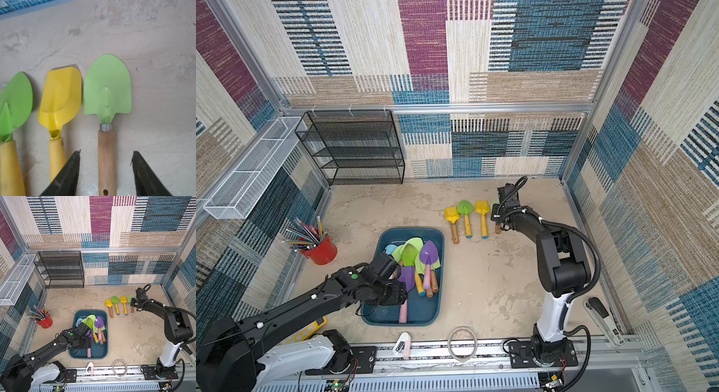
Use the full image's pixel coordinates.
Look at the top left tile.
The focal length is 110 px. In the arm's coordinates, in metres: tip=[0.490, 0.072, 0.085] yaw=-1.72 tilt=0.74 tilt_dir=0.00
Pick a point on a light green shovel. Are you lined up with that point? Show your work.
Light green shovel: at (107, 87)
Spot straight below the gripper: (111, 151)
Offset right in the image ≈ -0.007 m
Offset up in the image ≈ 0.077 m
Image right, in the arm's axes = (cos(yaw), sin(yaw)) = (cos(-1.72), sin(-1.72)) = (-0.149, -0.989)
Image up, in the arm's axes = (-sin(yaw), cos(yaw)) = (0.989, -0.149)
Move = offset right · image right + offset up · image up = -0.007 · (-0.149, -0.989) + 0.077 · (0.989, -0.149) = (0.077, -0.005) m
New position = tip + move = (0.490, 0.072) + (0.077, -0.005) = (0.567, 0.067) m
Length of the move = √(0.077² + (-0.005)²) = 0.077 m
Lined up (within 0.02 m)? 0.077 ≥ 0.02, so no
